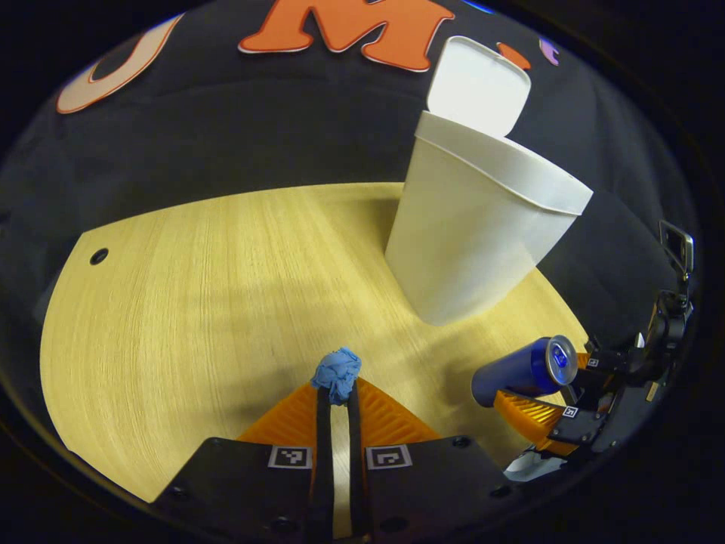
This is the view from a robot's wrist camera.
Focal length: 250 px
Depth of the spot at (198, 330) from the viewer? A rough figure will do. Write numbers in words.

Nine inches

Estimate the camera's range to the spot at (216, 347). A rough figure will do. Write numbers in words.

Nine inches

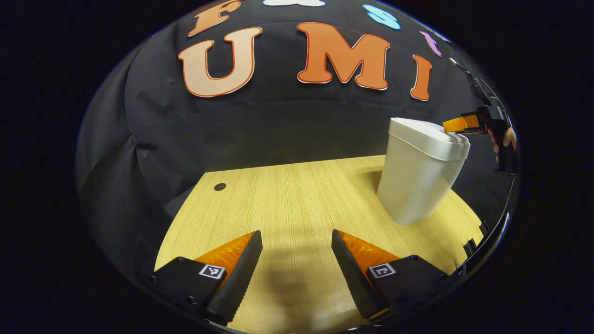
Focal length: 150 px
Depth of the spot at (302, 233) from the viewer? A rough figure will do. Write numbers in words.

Thirteen inches

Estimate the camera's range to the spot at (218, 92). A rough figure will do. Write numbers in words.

Fifteen inches

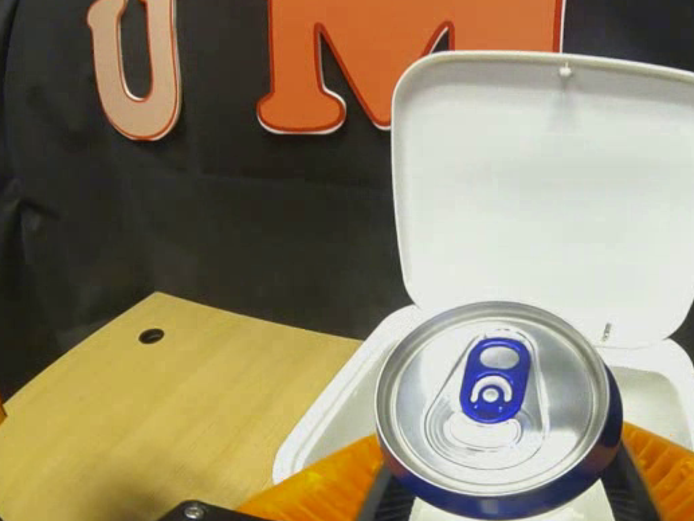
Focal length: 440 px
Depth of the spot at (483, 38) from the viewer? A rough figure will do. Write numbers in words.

Twelve inches

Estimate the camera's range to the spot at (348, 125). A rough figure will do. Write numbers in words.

Seventeen inches

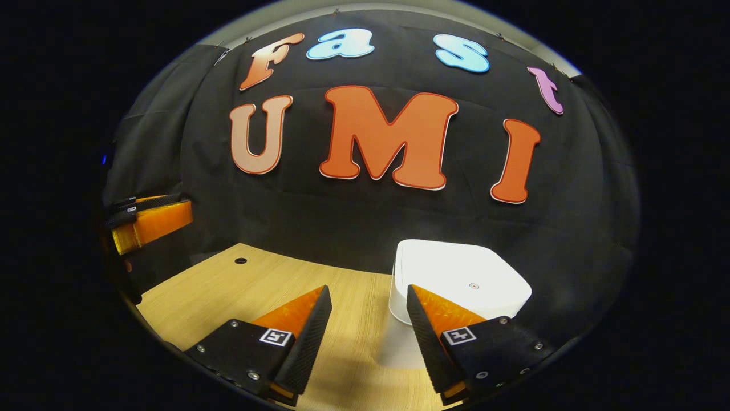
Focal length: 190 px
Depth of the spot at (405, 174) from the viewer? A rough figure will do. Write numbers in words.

Eighteen inches

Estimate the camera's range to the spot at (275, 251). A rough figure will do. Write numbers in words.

Twenty-five inches

